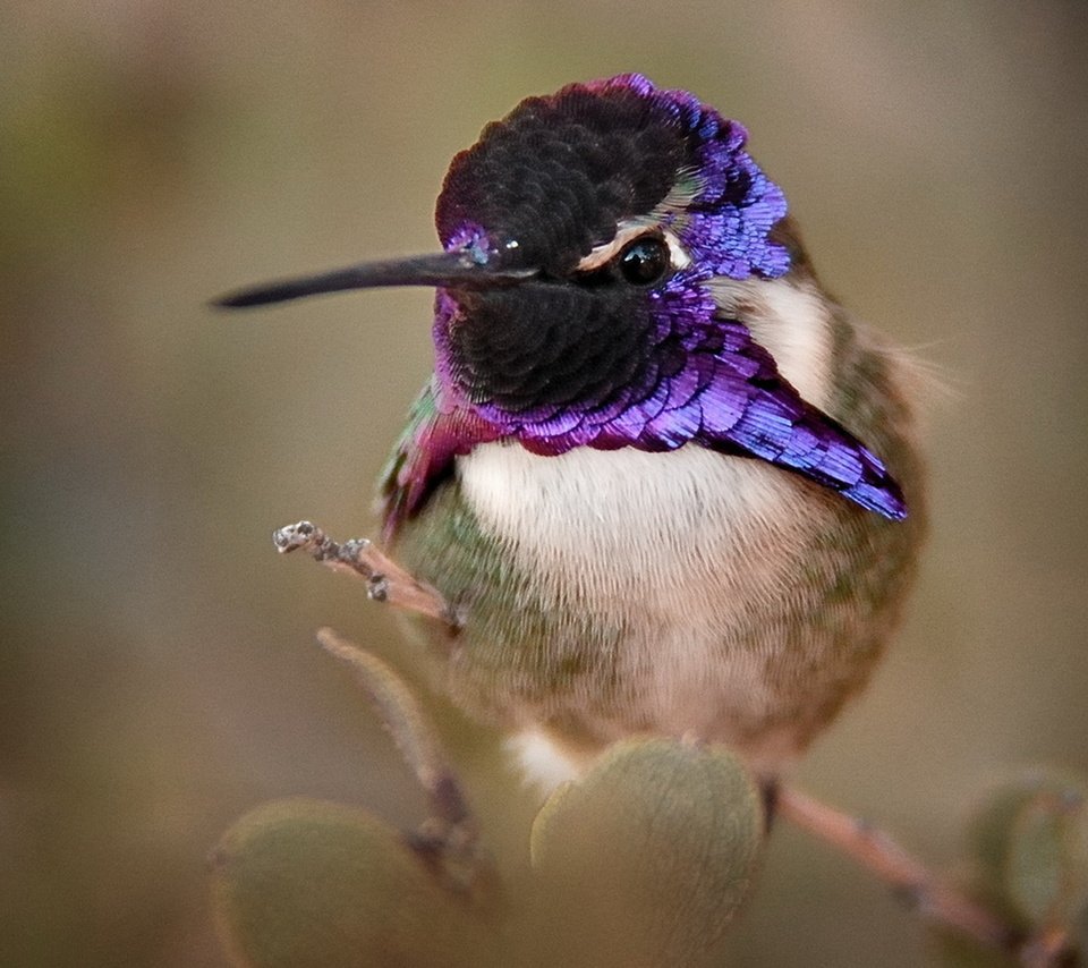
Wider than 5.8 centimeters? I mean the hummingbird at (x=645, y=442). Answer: no
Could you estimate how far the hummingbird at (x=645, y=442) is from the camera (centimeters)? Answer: It's 10.3 centimeters away.
